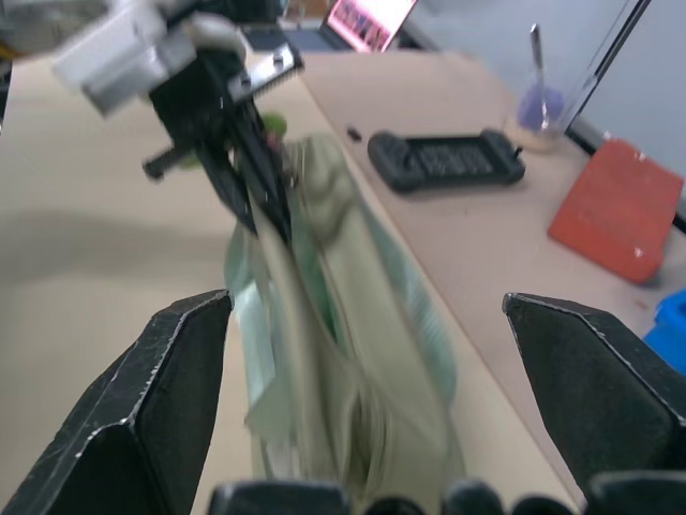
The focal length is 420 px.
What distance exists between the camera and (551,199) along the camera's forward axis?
22.36 inches

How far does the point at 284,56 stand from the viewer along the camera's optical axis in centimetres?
22.9

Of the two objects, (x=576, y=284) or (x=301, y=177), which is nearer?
(x=301, y=177)

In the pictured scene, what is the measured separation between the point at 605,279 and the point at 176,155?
0.465m

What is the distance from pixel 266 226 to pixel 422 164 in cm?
33.3

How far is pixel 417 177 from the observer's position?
492 millimetres

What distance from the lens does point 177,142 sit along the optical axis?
23.5 centimetres

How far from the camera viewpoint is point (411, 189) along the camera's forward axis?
0.498 m

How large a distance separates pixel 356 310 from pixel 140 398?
0.513 feet

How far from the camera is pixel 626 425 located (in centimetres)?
6.4

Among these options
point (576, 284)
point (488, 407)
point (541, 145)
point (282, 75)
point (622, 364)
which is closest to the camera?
point (622, 364)

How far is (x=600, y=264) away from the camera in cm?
48.3

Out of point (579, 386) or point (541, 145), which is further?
point (541, 145)

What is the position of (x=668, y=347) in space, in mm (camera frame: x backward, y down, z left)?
(-378, 79, -296)

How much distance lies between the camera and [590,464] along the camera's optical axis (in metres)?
0.072

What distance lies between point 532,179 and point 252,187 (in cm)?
48.3

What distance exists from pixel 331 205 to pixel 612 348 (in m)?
0.188

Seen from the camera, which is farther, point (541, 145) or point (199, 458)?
point (541, 145)

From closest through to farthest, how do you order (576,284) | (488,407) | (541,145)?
(488,407)
(576,284)
(541,145)

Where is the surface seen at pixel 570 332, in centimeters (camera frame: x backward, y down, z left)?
(-7.9, 1.4, -4.3)

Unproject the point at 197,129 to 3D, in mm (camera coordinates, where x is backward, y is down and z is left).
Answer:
(-232, -72, 78)

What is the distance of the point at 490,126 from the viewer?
68.0cm

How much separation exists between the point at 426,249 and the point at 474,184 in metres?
0.140
